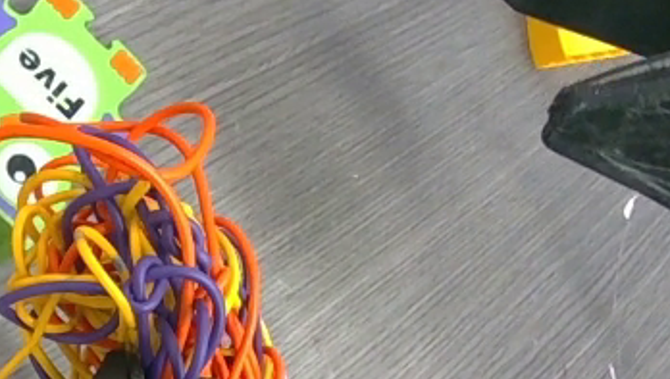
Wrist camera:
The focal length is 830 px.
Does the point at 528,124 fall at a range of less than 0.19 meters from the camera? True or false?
false
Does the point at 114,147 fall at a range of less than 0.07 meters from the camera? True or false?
false
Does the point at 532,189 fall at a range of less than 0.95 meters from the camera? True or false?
true
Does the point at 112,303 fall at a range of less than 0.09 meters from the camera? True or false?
false
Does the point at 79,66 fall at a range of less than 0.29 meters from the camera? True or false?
true
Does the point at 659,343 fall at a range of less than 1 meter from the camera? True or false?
true
